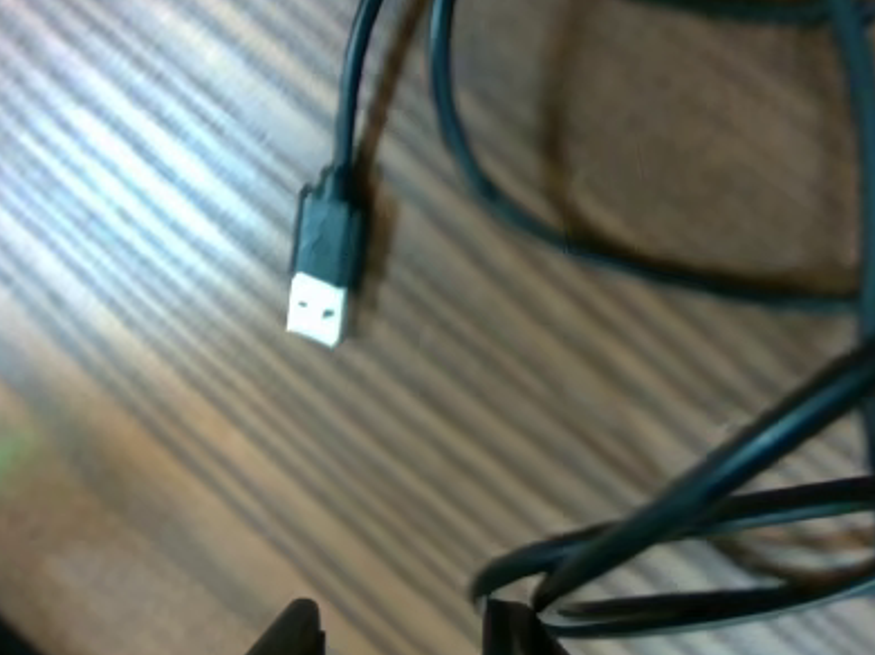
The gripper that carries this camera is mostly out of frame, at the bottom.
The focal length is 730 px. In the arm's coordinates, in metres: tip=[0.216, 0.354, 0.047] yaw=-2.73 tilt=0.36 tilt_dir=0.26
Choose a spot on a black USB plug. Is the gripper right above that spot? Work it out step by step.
Black USB plug: at (326, 261)
Spot straight below the gripper: (515, 442)
Error right in the picture ≈ -0.037 m
Error up in the picture ≈ 0.035 m
Picture right, in the arm's axes = (cos(yaw), sin(yaw)) = (cos(-2.73), sin(-2.73)) = (-0.916, -0.400)
Picture up, in the arm's axes = (-sin(yaw), cos(yaw)) = (0.400, -0.916)
Move = error right * picture right + error up * picture up = -0.037 * (-0.916, -0.400) + 0.035 * (0.400, -0.916) = (0.048, -0.017) m
New position = tip + move = (0.216, 0.354) + (0.048, -0.017) = (0.264, 0.337) m
Distance to move = sqrt(0.048^2 + (-0.017)^2) = 0.051 m
Lined up (within 0.02 m)? 0.051 >= 0.02, so no
